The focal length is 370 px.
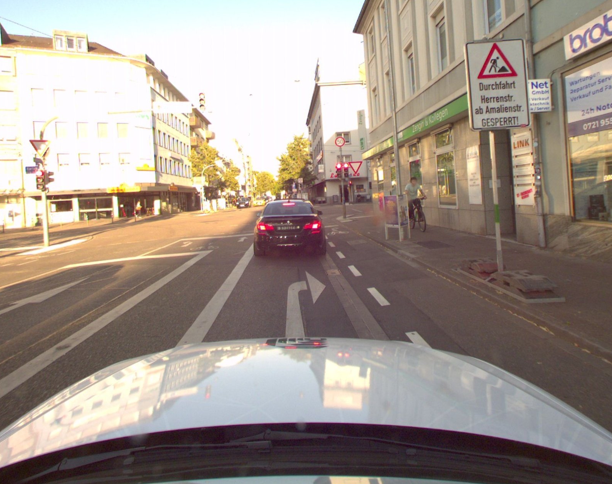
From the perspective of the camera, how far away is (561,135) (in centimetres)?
694

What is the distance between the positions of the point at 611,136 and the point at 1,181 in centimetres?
4245

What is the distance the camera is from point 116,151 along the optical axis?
36.2 m

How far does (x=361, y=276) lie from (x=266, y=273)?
6.28ft

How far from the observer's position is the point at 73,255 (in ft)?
39.2

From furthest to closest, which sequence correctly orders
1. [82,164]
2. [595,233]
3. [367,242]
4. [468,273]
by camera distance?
[82,164] → [367,242] → [595,233] → [468,273]

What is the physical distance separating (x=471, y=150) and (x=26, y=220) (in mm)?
38328

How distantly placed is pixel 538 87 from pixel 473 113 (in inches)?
115

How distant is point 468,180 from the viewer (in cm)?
1053

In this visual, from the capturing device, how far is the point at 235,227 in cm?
1904

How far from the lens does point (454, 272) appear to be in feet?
20.1

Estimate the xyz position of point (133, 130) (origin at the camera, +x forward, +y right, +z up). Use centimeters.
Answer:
(3662, -1781, 1134)

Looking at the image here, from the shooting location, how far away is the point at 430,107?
1256cm

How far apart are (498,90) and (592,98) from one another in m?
2.31

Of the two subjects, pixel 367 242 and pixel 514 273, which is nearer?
pixel 514 273

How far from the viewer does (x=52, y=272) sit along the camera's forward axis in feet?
29.0

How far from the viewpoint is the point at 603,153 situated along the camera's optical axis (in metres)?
7.30

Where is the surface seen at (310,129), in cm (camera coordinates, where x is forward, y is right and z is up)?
(7146, 78, 2198)

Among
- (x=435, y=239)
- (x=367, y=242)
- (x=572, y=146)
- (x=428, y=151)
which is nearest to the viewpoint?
(x=572, y=146)

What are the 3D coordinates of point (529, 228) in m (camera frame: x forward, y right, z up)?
(8.20, 4.78, 0.31)

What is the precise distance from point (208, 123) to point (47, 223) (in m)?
40.7

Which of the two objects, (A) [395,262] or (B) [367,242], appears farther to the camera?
(B) [367,242]

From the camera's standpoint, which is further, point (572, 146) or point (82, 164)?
point (82, 164)
